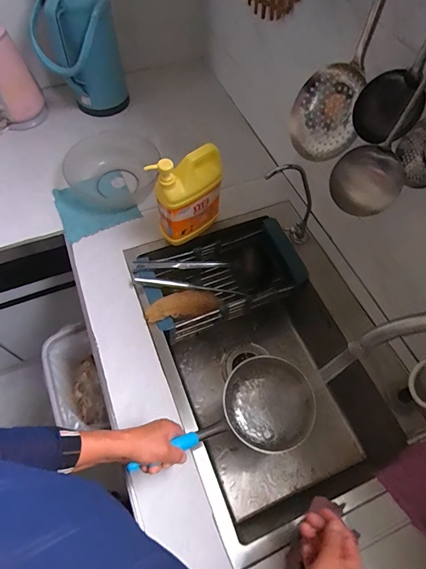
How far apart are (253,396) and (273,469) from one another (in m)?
0.219

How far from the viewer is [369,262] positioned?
0.832 meters

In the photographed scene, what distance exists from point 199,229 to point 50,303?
0.628m

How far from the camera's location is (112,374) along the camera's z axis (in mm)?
690

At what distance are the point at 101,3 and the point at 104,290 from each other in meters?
0.663

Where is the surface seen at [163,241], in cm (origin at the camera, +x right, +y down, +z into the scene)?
(-11.9, -10.4, 85.1)

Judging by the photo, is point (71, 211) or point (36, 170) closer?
point (71, 211)

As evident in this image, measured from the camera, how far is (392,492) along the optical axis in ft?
1.979

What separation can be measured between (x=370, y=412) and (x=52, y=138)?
1.141 m

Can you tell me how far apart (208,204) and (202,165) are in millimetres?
99

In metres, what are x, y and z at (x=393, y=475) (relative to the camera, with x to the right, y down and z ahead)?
(0.314, 0.332, 0.615)

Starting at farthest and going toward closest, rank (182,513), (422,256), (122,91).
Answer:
(122,91), (422,256), (182,513)

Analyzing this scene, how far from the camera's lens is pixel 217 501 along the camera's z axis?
23.86 inches

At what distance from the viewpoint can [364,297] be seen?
85.8cm

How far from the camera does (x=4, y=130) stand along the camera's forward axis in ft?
3.378

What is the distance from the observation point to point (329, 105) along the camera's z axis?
1.933 feet

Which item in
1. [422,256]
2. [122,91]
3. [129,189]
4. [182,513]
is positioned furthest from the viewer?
[122,91]

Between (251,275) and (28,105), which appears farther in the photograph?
(28,105)

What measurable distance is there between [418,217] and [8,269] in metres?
0.990

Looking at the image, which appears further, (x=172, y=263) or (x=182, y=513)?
(x=172, y=263)

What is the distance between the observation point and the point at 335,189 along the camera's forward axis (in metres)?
0.521

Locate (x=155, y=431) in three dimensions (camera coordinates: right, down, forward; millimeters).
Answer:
(-85, 218, 523)

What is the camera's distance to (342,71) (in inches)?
22.12
